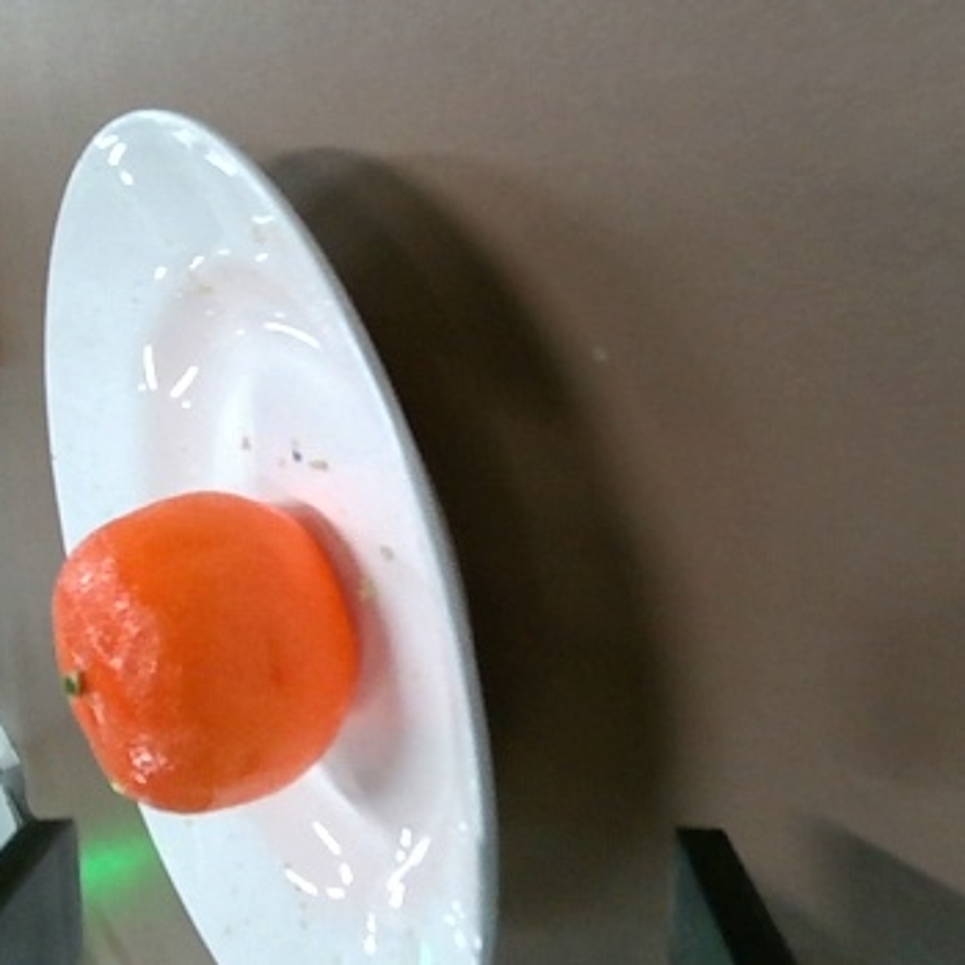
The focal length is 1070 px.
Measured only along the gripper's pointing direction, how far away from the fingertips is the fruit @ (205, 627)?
Projected onto the approach axis, the distance from the fingertips to the fruit @ (205, 627) comes to 5.8 cm.
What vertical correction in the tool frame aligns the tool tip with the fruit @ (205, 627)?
In the wrist view, the vertical jog that puts the tool tip in line with the fruit @ (205, 627) is 2.1 cm up.
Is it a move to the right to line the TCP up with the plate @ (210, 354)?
no
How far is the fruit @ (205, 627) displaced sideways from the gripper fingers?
Taken left-right from the claw, the fruit @ (205, 627) is located 3.9 cm to the left.
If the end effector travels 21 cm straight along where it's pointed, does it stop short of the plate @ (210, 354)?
no
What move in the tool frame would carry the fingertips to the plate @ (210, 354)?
In the gripper's own frame, the offset from the fingertips to the plate @ (210, 354) is 4.9 cm to the left, 7.6 cm up and 11.4 cm forward.
